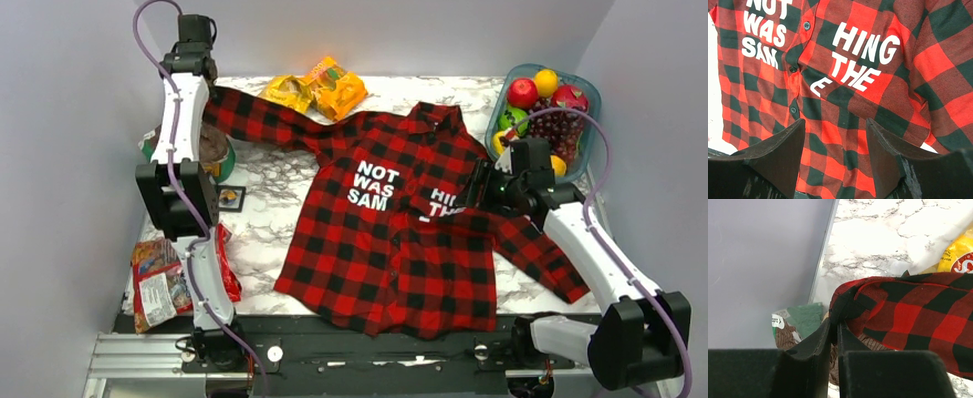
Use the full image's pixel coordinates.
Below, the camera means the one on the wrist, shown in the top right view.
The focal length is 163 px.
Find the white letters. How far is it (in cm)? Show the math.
Pixel: (871, 50)
Edge pixels: (868, 56), (873, 34)
Apparent size = √((873 - 868)² + (56 - 34)²) = 23 px
True size ≈ 3.0 cm
Distance from the camera = focal length · true size / apparent size = 163 · 3.0 / 23 = 21.3 cm
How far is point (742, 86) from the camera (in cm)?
37.3
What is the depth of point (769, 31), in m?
0.30
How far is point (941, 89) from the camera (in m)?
0.21
